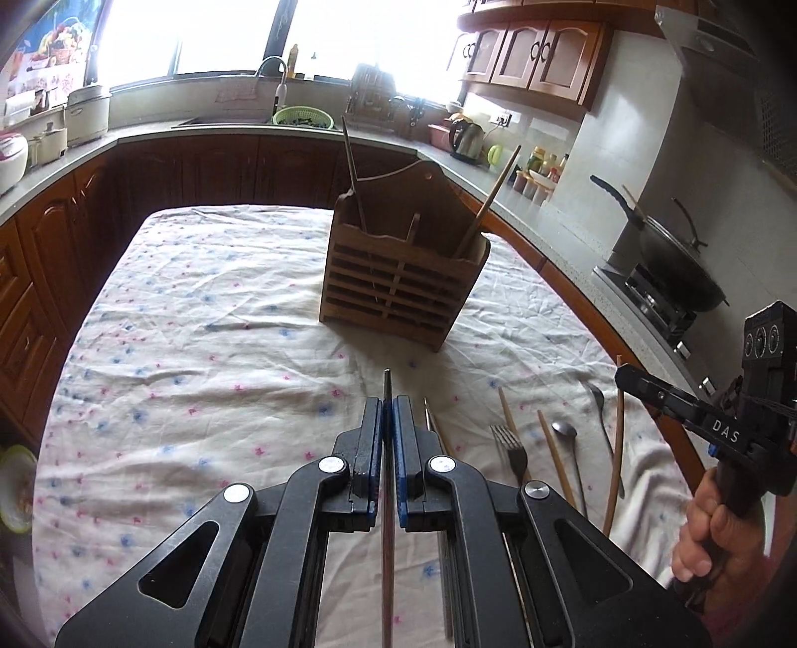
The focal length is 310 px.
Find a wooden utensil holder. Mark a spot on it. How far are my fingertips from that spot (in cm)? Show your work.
Where the fingertips would meet: at (383, 407), depth ≈ 13.1 cm
Wooden utensil holder: at (383, 282), depth ≈ 29.9 cm
Ahead = object depth - fingertip depth = 29.9 - 13.1 = 16.8 cm
Right of the fingertips ≈ 0.0 cm
Down from the fingertips ≈ -7.9 cm
Distance = √(ahead² + right² + down²) = √(16.8² + 0.0² + (-7.9)²) = 18.6 cm
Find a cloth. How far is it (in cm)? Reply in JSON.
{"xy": [205, 374], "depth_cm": 24.3}
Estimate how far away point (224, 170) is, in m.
1.093
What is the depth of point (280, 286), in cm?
36.2
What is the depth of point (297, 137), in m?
1.090
